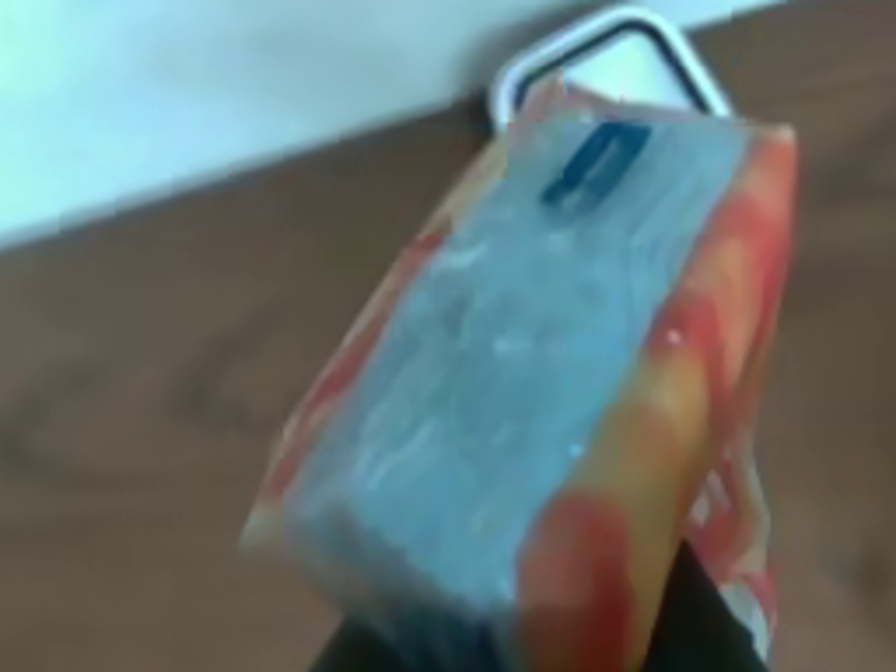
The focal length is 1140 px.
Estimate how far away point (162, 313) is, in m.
0.523
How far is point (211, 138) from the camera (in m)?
0.525
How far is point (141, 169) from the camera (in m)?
0.528
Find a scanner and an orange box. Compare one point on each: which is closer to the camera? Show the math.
Scanner: pixel (610, 57), depth ≈ 47.0 cm
Orange box: pixel (544, 386), depth ≈ 7.7 cm
Compare the depths: 7.7 < 47.0
Closer to the camera: orange box
